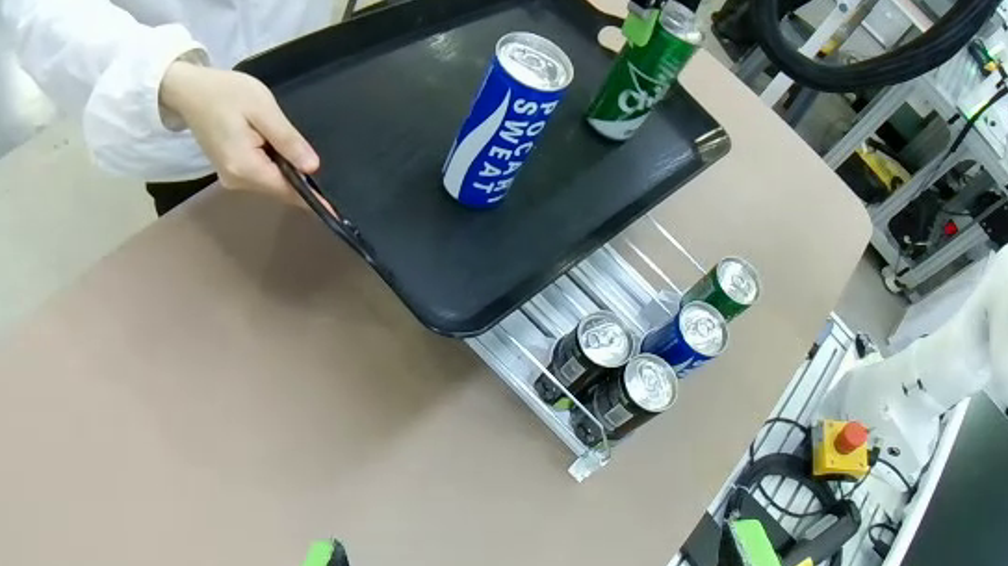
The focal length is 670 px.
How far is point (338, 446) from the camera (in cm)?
58.1
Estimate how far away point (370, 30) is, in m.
0.543
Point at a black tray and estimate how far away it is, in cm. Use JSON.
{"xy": [379, 88], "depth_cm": 55.0}
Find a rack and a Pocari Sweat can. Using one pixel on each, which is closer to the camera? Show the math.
Rack: at (622, 279), depth ≈ 72.8 cm
Pocari Sweat can: at (528, 78), depth ≈ 42.1 cm
Comparison: 42.1 < 72.8
Answer: Pocari Sweat can
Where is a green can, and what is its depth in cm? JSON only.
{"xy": [639, 82], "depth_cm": 51.1}
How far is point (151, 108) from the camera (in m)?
0.449
